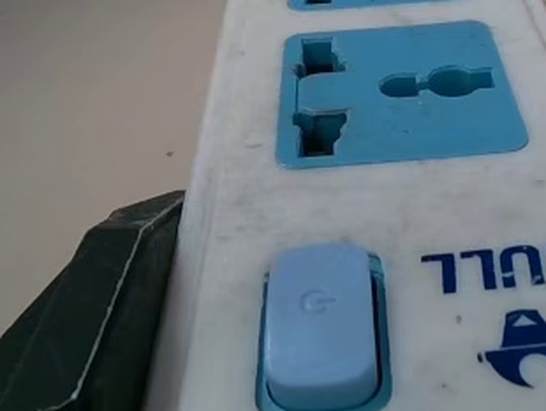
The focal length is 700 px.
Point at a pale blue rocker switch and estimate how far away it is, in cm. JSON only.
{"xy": [317, 327], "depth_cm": 6.6}
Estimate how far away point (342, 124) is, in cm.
9.5
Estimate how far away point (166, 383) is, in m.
0.067
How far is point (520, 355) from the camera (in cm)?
6.5
